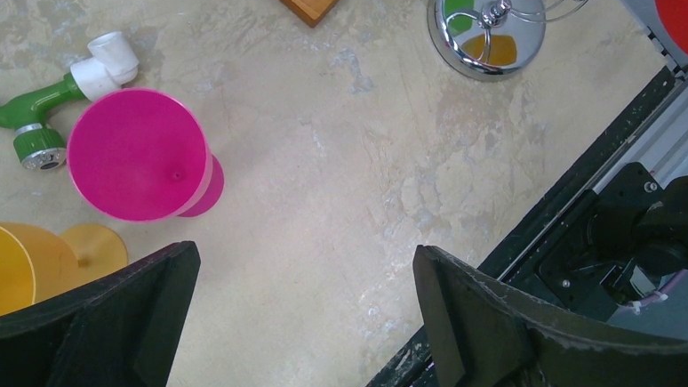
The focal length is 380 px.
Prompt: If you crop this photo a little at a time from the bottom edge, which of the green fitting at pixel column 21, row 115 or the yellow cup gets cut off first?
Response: the yellow cup

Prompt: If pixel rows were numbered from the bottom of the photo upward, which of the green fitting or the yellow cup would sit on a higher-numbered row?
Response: the green fitting

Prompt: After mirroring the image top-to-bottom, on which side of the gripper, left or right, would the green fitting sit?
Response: left

